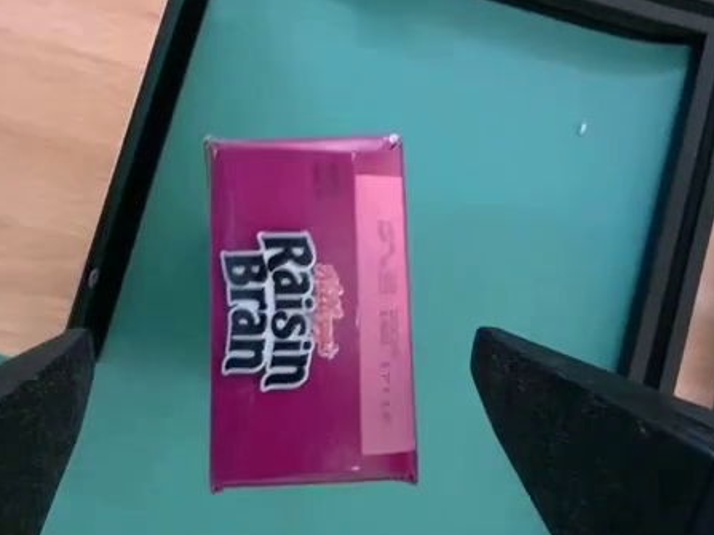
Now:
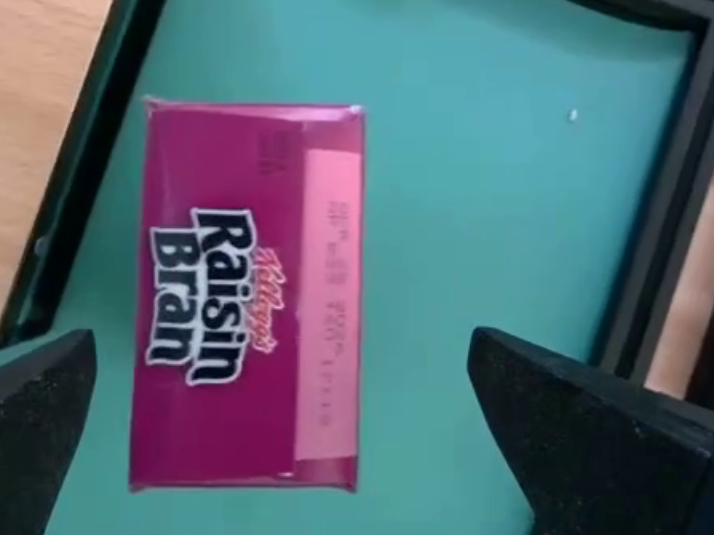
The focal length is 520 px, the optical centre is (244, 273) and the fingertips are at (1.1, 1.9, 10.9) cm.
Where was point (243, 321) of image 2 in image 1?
[308, 331]
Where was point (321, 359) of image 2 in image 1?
[379, 361]
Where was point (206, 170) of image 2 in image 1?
[268, 198]
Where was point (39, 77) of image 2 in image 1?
[86, 122]
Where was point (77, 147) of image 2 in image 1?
[120, 184]
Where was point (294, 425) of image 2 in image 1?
[359, 423]
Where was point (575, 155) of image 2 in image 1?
[588, 167]
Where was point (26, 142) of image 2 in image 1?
[77, 183]
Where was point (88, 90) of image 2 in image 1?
[131, 130]
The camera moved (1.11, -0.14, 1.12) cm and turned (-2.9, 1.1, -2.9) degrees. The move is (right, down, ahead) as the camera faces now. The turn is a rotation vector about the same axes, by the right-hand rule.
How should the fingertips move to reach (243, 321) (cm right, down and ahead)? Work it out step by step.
Same point in image 1: (308, 331)
Lens distortion: small
With the camera's turn undone = (308, 331) rotated by (2.9, -1.1, 2.9) degrees = (295, 307)
Shift in x = 295 - 243 = 52 px
Pixels from centre = 295 - 244 = 51 px
Depth = (focal length * move right - pixels from centre * move ahead) / shift = (520 * 1.11 - 51 * 1.12) / 52 = (577.2 - 57.12) / 52 = 520.08 / 52 = 10.0 cm
Right of the camera = (x - centre x) * depth / focal length = (243 - 244) * 10.0 / 520 = 0.0 cm
Down from the camera = (y - centre y) * depth / focal length = (321 - 273) * 10.0 / 520 = 0.9 cm
From the fingertips = (right, down, depth) - fingertips = (0.0, 0.9, 10.0) - (1.1, 1.9, 10.9) = (-1.1, -1.0, -0.9) cm
Between the fingers? maybe
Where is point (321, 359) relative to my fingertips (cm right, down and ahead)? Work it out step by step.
Same point in image 1: (379, 361)
Lens distortion: small
With the camera's turn undone = (379, 361) rotated by (2.9, -1.1, 2.9) degrees = (364, 340)
Shift in x = 364 - 321 = 43 px
Pixels from centre = 364 - 244 = 120 px
Depth = (focal length * move right - pixels from centre * move ahead) / shift = (520 * 1.11 - 120 * 1.12) / 43 = (577.2 - 134.4) / 43 = 442.8 / 43 = 10.3 cm
Right of the camera = (x - centre x) * depth / focal length = (321 - 244) * 10.3 / 520 = 1.5 cm
Down from the camera = (y - centre y) * depth / focal length = (359 - 273) * 10.3 / 520 = 1.7 cm
From the fingertips = (right, down, depth) - fingertips = (1.5, 1.7, 10.3) - (1.1, 1.9, 10.9) = (0.4, -0.2, -0.6) cm
Between the fingers? yes
